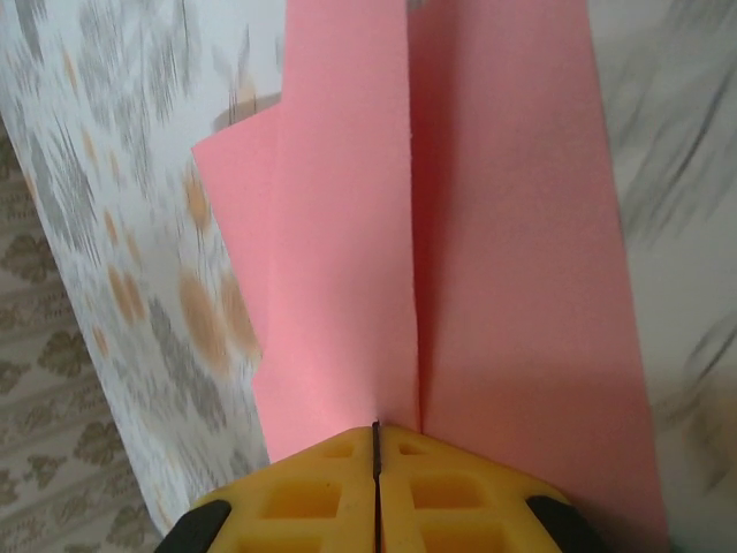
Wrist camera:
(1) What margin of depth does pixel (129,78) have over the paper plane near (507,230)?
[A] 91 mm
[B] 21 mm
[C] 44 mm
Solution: A
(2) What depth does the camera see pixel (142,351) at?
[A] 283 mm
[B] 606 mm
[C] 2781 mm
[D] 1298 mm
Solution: A
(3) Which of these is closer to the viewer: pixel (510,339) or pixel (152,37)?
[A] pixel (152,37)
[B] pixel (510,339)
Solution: B
